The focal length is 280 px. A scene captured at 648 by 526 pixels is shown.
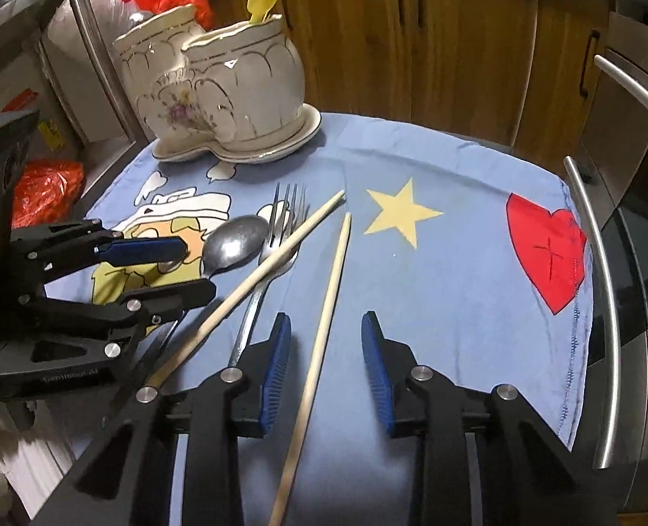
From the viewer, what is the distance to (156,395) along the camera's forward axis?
0.203 feet

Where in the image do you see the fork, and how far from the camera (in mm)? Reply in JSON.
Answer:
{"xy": [281, 213], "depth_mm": 189}

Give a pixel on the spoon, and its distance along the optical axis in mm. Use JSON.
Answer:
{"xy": [235, 243], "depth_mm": 174}

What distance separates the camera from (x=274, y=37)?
0.478 feet

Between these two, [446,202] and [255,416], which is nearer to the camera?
[255,416]

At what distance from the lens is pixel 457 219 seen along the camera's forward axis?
0.164 meters

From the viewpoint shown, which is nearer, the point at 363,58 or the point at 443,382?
the point at 443,382

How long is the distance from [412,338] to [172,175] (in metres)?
0.256

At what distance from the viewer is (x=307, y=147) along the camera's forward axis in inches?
8.87

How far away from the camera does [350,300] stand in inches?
5.71

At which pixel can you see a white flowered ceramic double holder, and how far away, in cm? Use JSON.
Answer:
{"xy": [235, 84], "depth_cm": 15.3}

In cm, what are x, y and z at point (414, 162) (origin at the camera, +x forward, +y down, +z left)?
(19.4, -7.5, -6.7)

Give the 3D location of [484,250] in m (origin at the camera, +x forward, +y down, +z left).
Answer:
(0.148, -0.007, -0.095)

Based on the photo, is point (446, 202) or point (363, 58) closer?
point (446, 202)

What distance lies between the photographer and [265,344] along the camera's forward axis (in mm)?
96

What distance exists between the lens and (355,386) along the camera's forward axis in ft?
0.391

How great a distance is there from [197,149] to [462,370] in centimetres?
26.0

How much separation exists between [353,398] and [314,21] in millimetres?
1077

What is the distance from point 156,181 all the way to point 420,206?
0.809ft

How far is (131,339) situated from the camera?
97 millimetres
